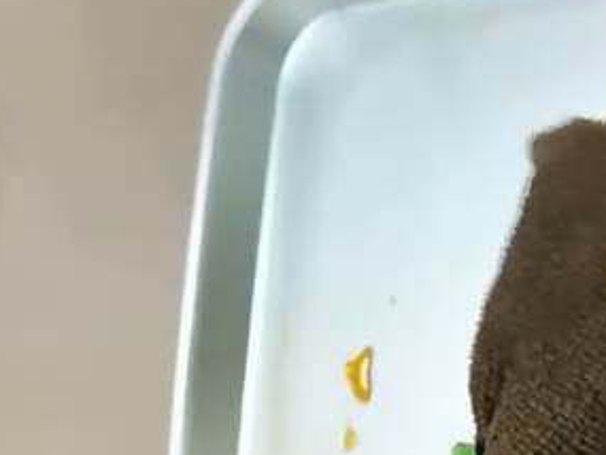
Question: Report the depth value at point (x=296, y=92). A rough figure will do.
Answer: 33 cm, roughly.

Question: In this picture, how far from the camera is point (x=358, y=9)? A rough figure will do.
Answer: It's about 31 cm away.

Question: What is the distance between the camera and point (x=69, y=294)? A rough figure will do.
Answer: The depth is 42 cm.

Question: What is the distance between the camera and point (x=262, y=18)? A rough figure will do.
Answer: It's 32 cm away.

